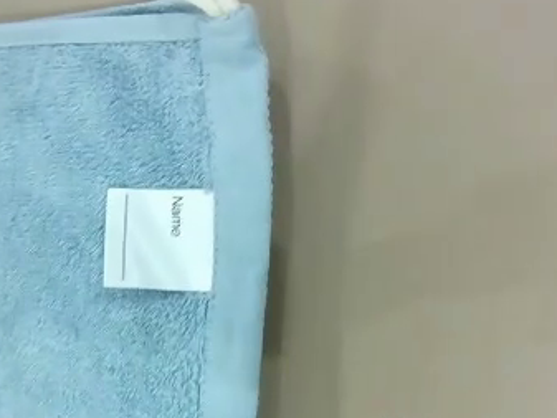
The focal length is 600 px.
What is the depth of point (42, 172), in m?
0.190
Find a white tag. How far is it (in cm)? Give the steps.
Position in the image: (161, 237)
Opposite edges: (104, 240), (214, 240)
Size in the image = 214 − 104 = 110 px
Actual size ≈ 3.5 cm
Distance from the camera = focal length × actual size / size in the image = 600 × 3.5 / 110 = 19.1 cm
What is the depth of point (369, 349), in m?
0.187
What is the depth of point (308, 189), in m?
0.179
